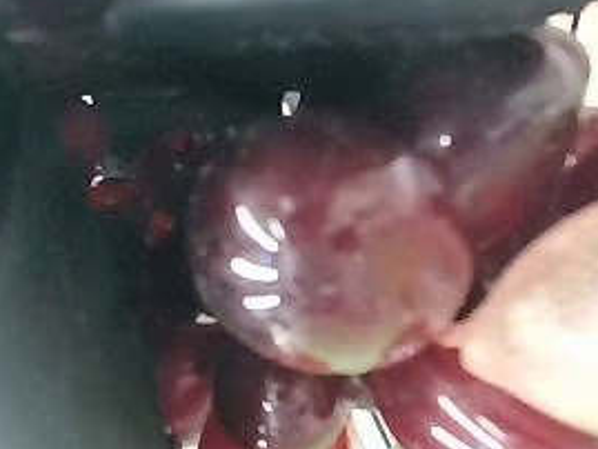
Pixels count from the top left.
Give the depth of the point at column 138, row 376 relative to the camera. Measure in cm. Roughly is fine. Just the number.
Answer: 7
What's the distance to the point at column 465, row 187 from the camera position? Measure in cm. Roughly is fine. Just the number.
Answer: 7
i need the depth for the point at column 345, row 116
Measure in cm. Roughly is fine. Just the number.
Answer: 7
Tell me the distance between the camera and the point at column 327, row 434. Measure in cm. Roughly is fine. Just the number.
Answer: 9
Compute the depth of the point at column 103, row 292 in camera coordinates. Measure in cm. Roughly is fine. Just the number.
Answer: 7
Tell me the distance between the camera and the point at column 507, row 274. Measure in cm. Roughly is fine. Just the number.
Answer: 8
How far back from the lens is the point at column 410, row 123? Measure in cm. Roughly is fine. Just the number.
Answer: 7
